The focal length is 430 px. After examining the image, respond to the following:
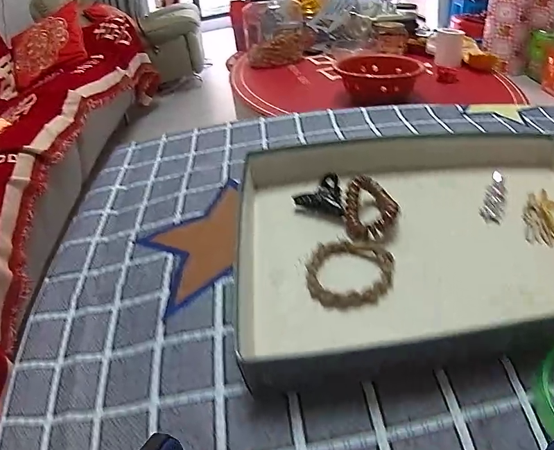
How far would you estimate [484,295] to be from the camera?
235 millimetres

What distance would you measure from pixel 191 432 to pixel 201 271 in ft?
0.402

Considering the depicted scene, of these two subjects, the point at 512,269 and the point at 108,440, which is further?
the point at 512,269

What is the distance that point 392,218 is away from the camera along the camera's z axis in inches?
11.41

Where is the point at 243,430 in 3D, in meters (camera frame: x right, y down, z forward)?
(-0.019, 0.100, 0.194)

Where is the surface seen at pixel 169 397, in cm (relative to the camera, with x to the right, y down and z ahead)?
(-6.2, 9.1, 21.7)

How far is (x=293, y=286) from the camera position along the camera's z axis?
0.266m

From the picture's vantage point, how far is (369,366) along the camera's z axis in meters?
0.193

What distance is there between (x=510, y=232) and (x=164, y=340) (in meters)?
0.249

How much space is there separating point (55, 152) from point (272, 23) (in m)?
0.745

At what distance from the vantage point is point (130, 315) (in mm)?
275

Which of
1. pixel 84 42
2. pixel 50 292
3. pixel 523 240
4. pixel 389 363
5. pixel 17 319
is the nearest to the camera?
pixel 389 363

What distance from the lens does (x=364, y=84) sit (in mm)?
766

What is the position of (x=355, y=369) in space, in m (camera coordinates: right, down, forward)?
(0.037, 0.069, 0.193)

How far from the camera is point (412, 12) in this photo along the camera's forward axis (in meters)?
1.350

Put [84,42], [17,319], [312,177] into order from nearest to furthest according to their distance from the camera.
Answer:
1. [312,177]
2. [17,319]
3. [84,42]

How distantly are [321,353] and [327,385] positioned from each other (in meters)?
0.035

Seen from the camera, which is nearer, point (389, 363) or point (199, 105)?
point (389, 363)

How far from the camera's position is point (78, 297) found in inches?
11.77

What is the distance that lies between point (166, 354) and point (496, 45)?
2.640 m

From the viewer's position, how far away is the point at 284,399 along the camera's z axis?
205 millimetres

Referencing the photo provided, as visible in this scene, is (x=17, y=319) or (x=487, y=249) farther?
(x=17, y=319)

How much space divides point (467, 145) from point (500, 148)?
0.112ft
